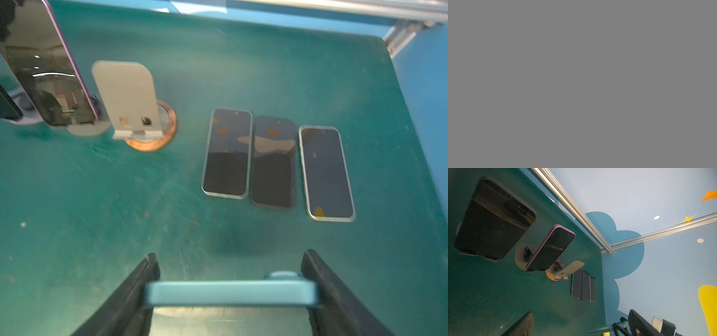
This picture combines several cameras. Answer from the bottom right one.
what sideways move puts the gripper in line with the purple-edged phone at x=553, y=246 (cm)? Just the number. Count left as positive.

6.4

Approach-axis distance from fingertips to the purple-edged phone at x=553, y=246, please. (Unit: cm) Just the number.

15.6

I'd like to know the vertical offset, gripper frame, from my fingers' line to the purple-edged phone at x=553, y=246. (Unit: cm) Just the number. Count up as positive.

1.5

